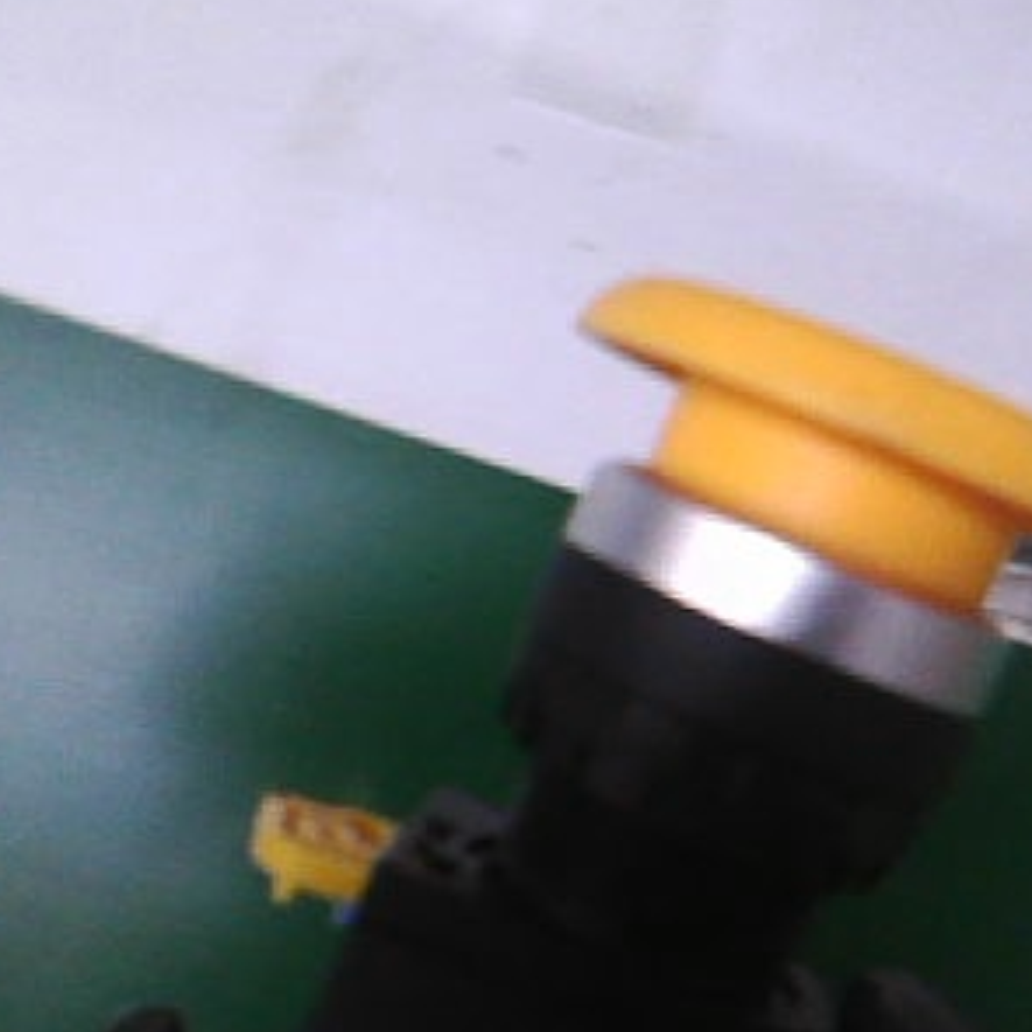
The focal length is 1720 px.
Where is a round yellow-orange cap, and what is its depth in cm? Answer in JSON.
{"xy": [841, 446], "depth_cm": 10.4}
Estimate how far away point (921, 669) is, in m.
0.10
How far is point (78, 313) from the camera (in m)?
0.27
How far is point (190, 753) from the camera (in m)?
0.20
